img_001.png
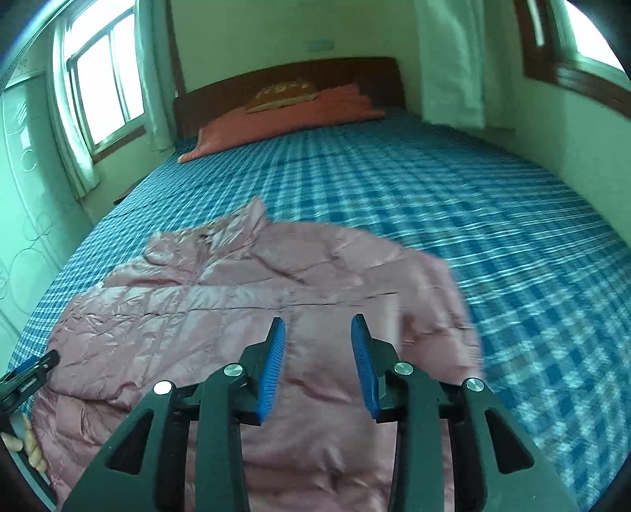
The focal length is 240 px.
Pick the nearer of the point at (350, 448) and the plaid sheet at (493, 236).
point at (350, 448)
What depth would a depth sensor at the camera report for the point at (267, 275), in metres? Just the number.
0.242
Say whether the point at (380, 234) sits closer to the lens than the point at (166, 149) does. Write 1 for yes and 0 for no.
1
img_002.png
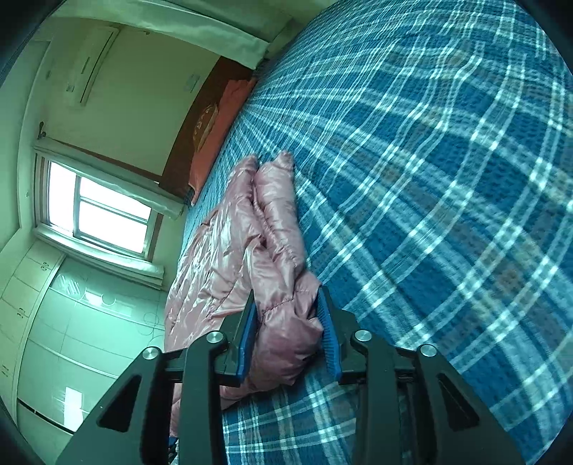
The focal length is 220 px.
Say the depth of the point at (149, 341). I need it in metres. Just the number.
1.917
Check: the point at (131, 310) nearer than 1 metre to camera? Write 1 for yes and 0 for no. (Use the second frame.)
0
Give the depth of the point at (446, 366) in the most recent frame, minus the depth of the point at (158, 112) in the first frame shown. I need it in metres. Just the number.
-1.055
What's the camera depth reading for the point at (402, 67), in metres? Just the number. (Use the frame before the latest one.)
1.022
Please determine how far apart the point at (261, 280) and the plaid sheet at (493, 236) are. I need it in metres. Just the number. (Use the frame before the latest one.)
0.295
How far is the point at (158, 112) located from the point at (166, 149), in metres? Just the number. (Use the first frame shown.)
0.290
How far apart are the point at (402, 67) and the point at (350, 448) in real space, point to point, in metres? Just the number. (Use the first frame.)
1.635
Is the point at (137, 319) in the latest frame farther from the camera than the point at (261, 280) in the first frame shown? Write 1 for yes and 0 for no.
1
